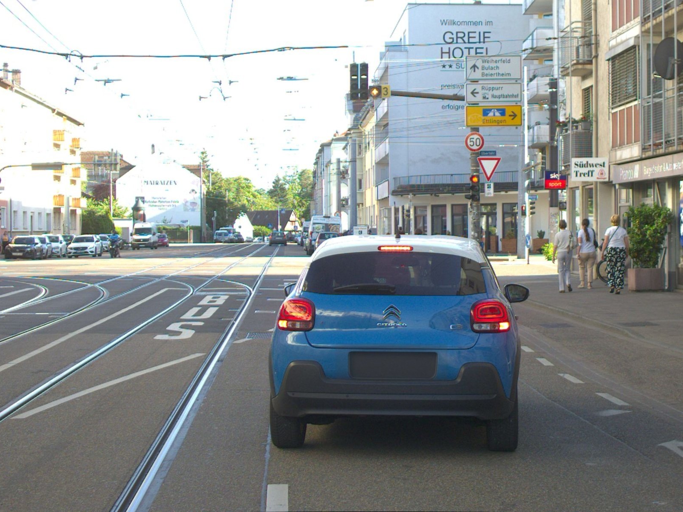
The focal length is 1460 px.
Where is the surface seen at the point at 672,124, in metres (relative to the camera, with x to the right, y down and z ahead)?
(6.90, -2.71, 30.35)

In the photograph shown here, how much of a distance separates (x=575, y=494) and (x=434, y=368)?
1.29 m

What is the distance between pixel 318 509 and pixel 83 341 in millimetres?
12340

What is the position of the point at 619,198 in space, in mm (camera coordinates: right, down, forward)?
(7435, -1527, 38995)

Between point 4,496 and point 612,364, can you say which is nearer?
point 4,496

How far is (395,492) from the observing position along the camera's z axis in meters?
8.47

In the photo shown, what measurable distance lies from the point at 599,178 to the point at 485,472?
2947 centimetres

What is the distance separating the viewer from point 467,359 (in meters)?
9.24

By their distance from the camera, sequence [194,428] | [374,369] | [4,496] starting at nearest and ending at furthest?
1. [4,496]
2. [374,369]
3. [194,428]

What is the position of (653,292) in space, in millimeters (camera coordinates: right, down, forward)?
(6694, 767, 31295)

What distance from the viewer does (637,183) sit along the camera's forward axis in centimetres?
3492

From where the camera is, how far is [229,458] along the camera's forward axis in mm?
9741

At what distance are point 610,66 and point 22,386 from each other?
2775 centimetres

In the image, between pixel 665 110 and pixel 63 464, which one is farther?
pixel 665 110

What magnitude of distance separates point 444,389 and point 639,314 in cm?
1600

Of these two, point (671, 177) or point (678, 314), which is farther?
point (671, 177)

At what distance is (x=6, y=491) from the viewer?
8423 millimetres

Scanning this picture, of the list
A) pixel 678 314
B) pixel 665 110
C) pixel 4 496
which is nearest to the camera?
pixel 4 496

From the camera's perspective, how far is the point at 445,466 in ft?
31.0

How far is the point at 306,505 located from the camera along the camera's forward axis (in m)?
8.09

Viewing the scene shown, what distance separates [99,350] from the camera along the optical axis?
18.3 m

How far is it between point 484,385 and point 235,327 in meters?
13.5

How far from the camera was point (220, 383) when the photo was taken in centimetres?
1419
